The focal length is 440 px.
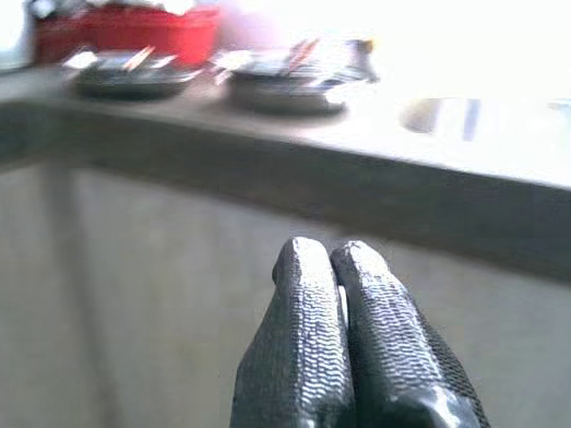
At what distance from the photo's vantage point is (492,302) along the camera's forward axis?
15.12 inches

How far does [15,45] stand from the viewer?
746mm

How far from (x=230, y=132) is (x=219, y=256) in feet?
0.554

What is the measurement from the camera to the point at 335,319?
0.222 feet

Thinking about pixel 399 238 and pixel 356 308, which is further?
pixel 399 238

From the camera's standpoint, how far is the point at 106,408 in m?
0.818

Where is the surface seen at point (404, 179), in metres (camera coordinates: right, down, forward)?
(0.096, -0.028, 0.360)

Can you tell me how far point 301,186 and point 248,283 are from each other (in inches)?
6.59

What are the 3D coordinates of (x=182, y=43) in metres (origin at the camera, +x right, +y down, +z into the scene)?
(-0.192, -0.319, 0.829)

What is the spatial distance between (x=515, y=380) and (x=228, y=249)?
0.321m

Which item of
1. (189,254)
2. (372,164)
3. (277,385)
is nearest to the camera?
(277,385)

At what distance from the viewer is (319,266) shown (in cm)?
8.0

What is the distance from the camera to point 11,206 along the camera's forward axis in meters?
0.564

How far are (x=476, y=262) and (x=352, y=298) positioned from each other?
0.337 m

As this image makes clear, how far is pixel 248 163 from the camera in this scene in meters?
0.436

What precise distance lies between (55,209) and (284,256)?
0.616 metres

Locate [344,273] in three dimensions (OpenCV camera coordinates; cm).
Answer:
(1.1, 1.1, 8.2)

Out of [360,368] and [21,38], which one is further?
[21,38]

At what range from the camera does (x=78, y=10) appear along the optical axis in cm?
88.3

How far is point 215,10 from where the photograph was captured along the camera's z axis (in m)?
0.853

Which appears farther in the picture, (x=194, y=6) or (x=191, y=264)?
(x=194, y=6)

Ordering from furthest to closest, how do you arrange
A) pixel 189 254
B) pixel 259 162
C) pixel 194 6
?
pixel 194 6, pixel 189 254, pixel 259 162

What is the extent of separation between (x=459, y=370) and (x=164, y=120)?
0.445m
